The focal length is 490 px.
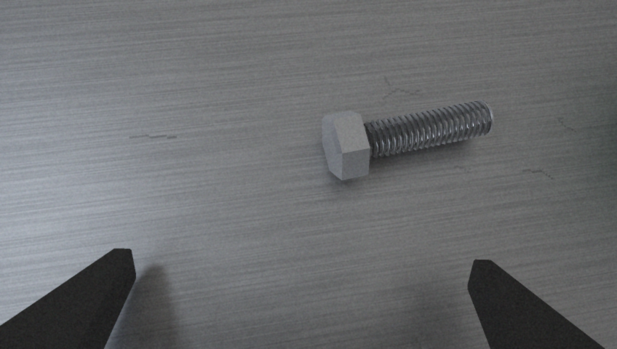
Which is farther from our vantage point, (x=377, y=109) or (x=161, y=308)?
(x=377, y=109)

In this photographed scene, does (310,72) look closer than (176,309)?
No

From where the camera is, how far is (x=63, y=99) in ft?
0.426

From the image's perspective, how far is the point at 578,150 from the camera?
0.140 metres

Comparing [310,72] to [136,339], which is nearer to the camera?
[136,339]

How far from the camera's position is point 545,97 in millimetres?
144

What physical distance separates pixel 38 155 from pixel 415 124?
9.7 centimetres

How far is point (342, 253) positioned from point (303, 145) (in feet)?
0.101

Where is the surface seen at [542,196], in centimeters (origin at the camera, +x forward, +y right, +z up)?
(13.5, 6.5, -0.6)

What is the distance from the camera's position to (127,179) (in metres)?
0.125

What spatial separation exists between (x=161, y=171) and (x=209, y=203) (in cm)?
1.5

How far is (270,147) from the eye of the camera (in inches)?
5.17

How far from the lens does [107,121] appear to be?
0.424ft

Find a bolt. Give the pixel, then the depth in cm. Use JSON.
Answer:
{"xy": [398, 134], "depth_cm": 12.3}

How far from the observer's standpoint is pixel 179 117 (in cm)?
13.1

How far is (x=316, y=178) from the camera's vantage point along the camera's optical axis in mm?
130

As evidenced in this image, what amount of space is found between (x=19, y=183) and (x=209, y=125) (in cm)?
4.9

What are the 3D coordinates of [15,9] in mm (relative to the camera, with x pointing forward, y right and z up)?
(136, -82, 46)
